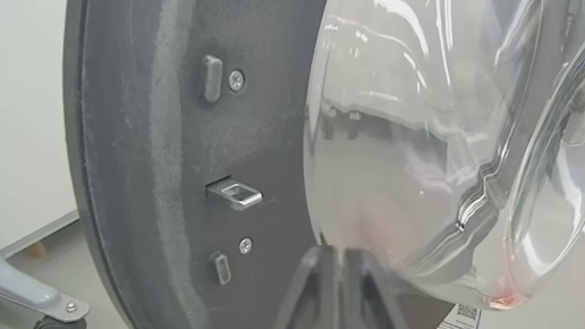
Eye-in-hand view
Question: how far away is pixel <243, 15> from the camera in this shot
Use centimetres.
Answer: 20.5 cm

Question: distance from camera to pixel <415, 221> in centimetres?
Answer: 26.6 cm

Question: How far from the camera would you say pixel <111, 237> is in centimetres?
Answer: 21.6 cm

